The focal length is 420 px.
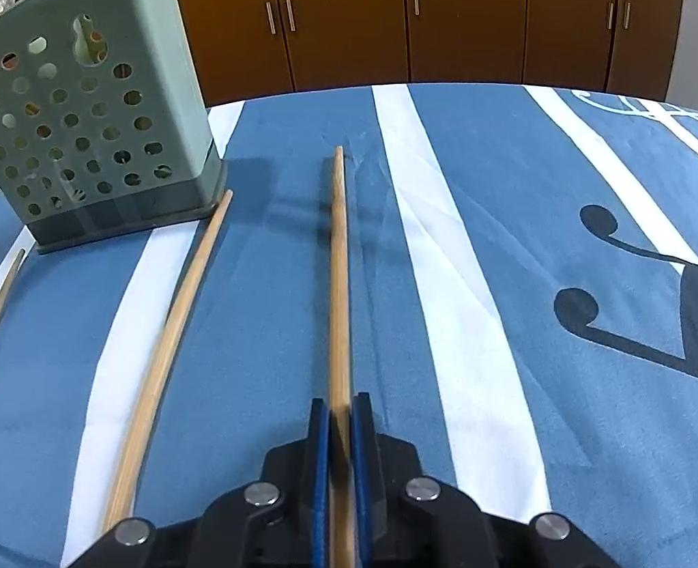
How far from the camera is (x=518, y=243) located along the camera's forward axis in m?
0.177

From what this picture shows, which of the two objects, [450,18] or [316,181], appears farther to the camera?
[450,18]

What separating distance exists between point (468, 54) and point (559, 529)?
1.436 m

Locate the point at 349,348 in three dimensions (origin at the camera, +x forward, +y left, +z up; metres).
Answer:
(0.146, 0.000, -0.023)

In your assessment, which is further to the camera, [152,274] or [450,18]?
[450,18]

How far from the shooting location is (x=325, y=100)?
29.7 centimetres

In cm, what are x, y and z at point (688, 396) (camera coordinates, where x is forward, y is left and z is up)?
(11.5, -12.9, -4.0)

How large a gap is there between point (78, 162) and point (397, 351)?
17.9 centimetres

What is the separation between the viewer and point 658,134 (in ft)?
0.846

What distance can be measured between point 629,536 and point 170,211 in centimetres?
24.4

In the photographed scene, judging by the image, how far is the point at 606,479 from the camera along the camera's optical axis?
0.102m

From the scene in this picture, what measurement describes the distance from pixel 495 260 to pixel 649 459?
0.102 m

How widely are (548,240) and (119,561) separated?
0.634 feet

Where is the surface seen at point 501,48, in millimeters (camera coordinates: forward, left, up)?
(1180, -511, 792)

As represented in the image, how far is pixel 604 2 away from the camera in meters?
1.012

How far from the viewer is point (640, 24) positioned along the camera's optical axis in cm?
105.1

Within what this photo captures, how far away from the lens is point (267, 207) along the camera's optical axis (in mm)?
209

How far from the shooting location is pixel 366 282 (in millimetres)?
167

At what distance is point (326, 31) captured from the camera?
1110 mm

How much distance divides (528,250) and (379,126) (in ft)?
0.451

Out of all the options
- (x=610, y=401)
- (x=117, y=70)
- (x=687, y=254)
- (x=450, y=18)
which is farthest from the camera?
(x=450, y=18)

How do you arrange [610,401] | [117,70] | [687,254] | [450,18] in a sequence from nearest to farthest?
[610,401], [117,70], [687,254], [450,18]
